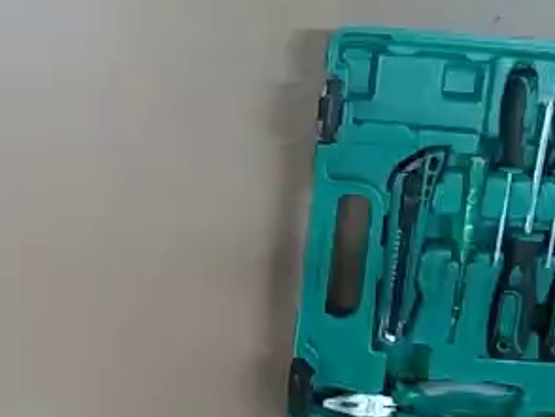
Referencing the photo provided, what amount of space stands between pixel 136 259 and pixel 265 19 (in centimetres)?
22.1

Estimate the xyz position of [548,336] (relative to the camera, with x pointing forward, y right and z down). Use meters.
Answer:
(0.637, 0.219, 0.105)

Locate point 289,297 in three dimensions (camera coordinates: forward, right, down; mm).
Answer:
(630, 8, 75)

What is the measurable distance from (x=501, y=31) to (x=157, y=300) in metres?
0.354

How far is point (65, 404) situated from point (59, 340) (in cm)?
5.9

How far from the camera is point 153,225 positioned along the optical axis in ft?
1.970

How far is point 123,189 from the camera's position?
59.1 centimetres

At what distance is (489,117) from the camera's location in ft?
1.974

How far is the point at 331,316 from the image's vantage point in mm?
607

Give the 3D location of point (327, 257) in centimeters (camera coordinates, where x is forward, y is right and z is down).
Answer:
(59.5, 3.8, 3.9)

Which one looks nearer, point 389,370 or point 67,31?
point 67,31

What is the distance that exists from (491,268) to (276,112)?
0.215 m

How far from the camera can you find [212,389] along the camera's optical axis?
2.089 feet

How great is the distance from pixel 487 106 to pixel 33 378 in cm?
43.8

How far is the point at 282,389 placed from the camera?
25.42 inches

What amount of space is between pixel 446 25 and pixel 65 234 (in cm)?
35.1

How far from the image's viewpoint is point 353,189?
589mm

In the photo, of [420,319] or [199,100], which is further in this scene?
[420,319]

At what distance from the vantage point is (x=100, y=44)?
0.565m

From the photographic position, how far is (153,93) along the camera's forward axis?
1.899ft
